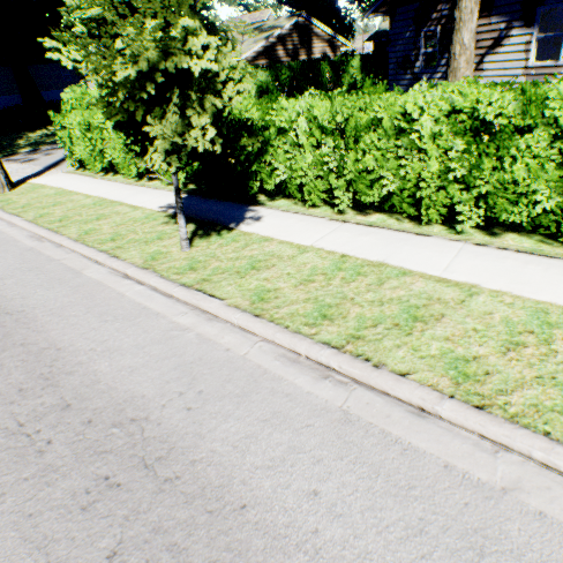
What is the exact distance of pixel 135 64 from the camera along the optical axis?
4285mm

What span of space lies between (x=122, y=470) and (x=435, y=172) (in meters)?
5.69

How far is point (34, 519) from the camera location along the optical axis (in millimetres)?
3060

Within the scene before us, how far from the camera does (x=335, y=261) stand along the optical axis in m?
5.67

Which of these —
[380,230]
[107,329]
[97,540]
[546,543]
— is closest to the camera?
[546,543]

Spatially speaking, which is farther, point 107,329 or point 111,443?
point 107,329

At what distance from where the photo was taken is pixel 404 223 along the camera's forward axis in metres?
6.77

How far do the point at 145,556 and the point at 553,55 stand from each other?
1044 inches

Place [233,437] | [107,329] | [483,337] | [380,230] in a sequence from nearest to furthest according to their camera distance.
[233,437] → [483,337] → [107,329] → [380,230]

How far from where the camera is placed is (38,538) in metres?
2.93

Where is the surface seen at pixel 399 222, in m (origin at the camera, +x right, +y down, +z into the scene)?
(2.27, -1.14, 6.85)

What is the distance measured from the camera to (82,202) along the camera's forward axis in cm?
1079

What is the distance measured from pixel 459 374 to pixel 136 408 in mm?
3184

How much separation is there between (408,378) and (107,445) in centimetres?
284

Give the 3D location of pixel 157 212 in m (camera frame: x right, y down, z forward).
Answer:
(-2.93, -1.66, 9.03)

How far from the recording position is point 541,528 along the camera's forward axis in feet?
7.80

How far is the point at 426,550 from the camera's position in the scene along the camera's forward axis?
2.40m

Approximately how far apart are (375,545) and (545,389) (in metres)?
1.97

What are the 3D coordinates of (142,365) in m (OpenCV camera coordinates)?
(-1.59, 0.96, 4.45)

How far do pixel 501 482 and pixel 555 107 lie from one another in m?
4.78

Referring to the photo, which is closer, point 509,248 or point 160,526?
point 160,526

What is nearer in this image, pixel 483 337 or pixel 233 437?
pixel 233 437

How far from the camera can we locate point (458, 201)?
6.04 m
